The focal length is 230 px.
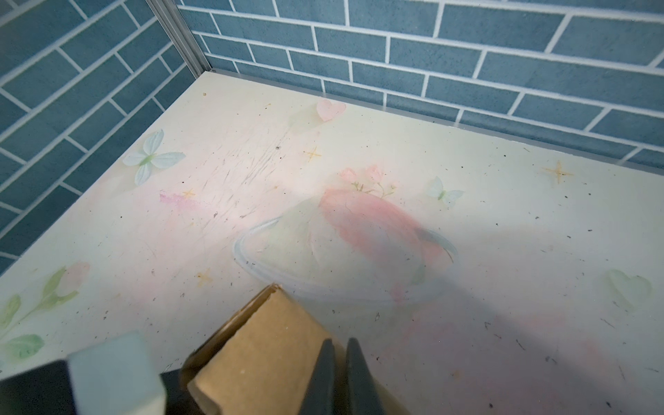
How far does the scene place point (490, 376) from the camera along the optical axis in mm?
218

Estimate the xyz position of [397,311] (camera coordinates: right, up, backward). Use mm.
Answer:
(64, -94, -252)

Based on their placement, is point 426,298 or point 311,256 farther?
point 311,256

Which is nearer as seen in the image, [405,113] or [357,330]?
[357,330]

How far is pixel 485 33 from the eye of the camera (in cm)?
27.9

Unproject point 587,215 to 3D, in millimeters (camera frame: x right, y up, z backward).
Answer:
(292, 3, -273)

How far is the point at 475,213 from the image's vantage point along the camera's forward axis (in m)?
0.290

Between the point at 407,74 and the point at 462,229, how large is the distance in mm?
238

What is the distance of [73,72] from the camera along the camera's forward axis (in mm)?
380

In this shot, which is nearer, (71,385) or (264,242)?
(71,385)

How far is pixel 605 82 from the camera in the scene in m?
0.266

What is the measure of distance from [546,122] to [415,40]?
8.30 inches

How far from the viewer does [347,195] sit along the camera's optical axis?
325mm

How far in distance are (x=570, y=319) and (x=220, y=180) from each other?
460mm

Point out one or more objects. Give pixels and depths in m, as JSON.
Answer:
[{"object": "paper box", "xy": [265, 345], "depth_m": 0.101}, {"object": "tabletop", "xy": [467, 287], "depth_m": 0.254}]

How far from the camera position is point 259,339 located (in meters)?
0.102

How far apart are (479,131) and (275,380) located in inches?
15.87

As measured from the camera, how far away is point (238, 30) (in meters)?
0.440
